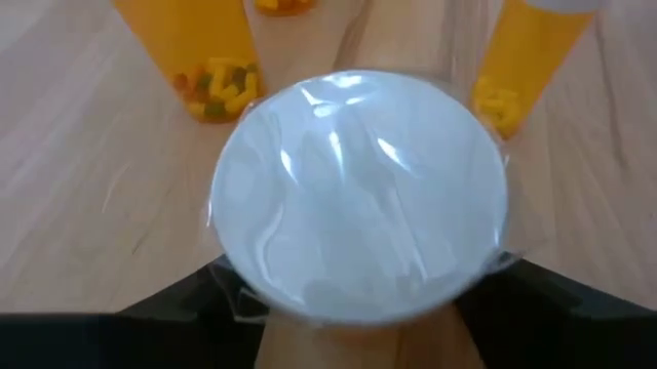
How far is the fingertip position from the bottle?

4.0 cm.

